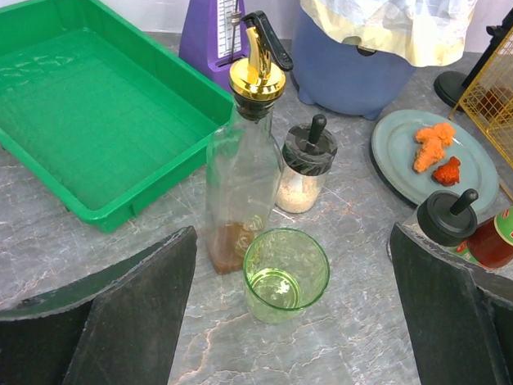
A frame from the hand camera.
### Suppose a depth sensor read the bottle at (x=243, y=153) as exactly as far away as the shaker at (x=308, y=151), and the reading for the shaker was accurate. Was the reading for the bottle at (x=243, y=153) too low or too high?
too high

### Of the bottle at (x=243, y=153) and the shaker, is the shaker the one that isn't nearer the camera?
yes

